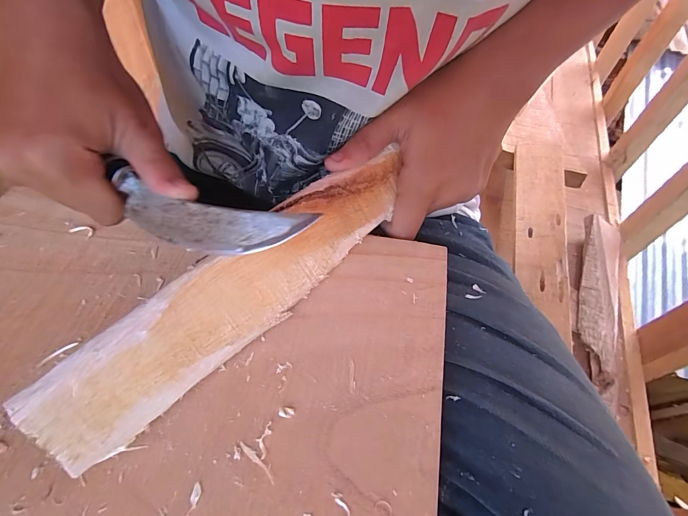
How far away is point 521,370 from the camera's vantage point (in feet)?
0.688

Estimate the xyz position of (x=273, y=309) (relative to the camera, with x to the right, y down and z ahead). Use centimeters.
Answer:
(-3.9, 2.8, 19.8)

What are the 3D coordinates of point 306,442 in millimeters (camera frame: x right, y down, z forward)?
(-18, 87, 172)

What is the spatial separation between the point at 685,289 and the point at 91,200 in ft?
5.790

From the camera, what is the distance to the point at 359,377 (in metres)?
0.189

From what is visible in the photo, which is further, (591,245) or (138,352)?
(591,245)

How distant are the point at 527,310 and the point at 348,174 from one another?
0.160 m

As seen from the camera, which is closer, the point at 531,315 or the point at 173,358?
the point at 173,358

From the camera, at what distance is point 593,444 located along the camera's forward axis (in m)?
0.178

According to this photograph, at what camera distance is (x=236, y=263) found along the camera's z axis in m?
0.186

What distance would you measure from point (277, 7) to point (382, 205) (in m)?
0.128

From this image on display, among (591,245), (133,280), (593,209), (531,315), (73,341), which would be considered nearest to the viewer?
(73,341)

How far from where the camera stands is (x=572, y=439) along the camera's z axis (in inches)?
7.05

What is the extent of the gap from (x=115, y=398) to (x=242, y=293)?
0.070 m

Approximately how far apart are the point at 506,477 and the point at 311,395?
0.099 meters

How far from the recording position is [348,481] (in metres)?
0.163

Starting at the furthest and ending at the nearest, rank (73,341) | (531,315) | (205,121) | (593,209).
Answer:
(593,209) > (205,121) > (531,315) > (73,341)

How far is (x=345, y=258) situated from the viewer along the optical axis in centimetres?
23.1

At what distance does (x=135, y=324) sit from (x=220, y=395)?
2.19 inches

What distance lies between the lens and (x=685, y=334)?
0.399m

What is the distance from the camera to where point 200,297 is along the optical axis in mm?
176

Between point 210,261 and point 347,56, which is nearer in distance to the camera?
point 210,261

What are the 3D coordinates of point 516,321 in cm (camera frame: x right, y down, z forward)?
(11.3, 4.2, 23.9)
